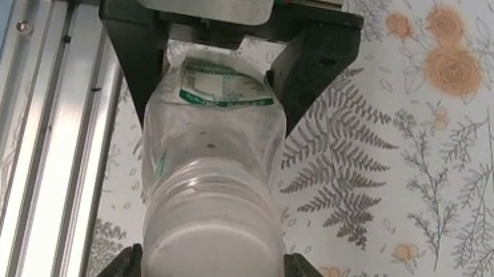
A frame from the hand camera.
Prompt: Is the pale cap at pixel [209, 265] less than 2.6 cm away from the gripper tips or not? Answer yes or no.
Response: Yes.

